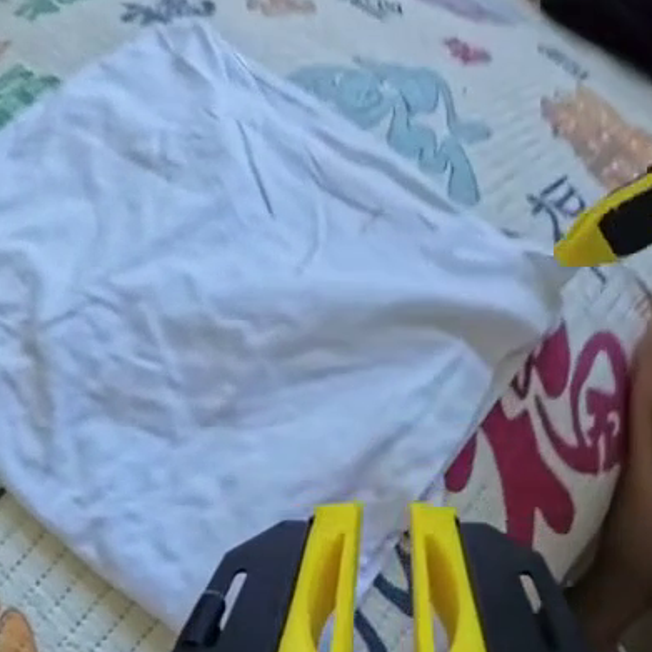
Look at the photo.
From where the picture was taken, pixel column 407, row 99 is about 49.4 cm away.
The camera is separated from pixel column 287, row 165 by 41.0 cm.
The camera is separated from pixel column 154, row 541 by 24.9 cm.
